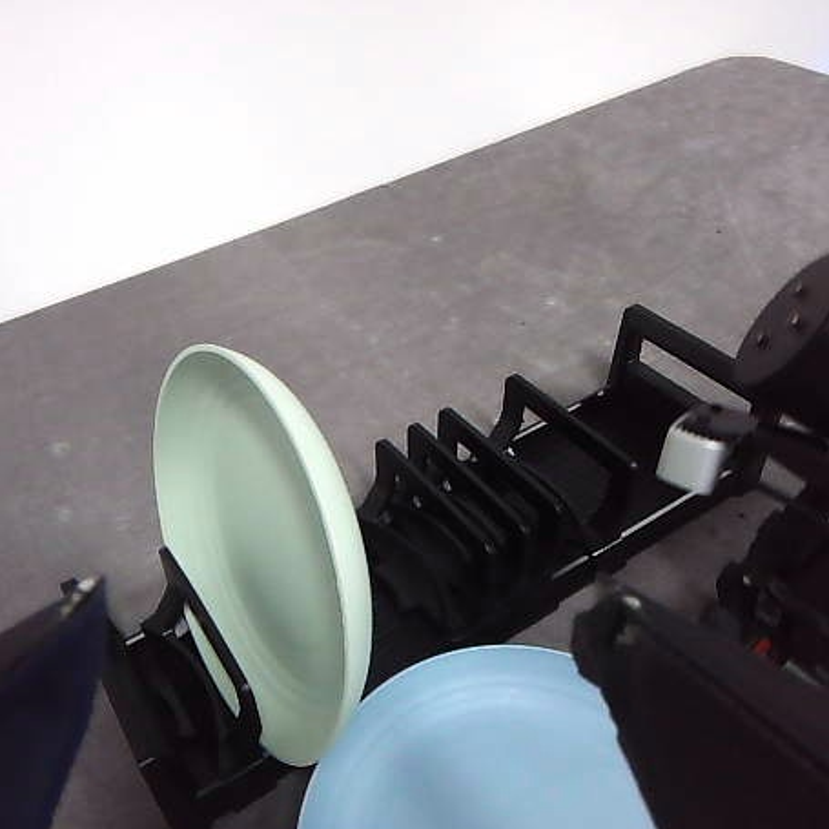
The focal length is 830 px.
What's the move from fingertips to the blue plate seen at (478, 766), per gripper axis?
6.4 cm right / 22.9 cm down / 22.8 cm forward
depth of the rack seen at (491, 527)
roughly 44.4 cm
Is the rack on the left or right of the gripper as seen in the photo?
right
